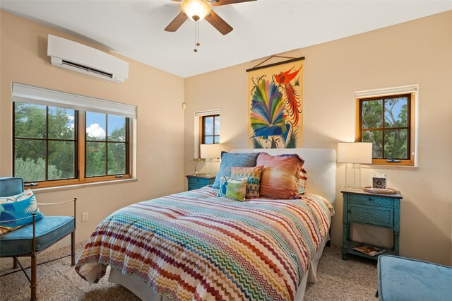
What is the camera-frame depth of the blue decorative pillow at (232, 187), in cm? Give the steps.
Opposite edges: (219, 189), (246, 189)
Physical size across the view ≈ 28.5 cm
Apparent size = 246 - 219 = 27 px
Focal length ≈ 220 px
Distance = focal length · physical size / apparent size = 220 · 28.5 / 27 = 232.2 cm
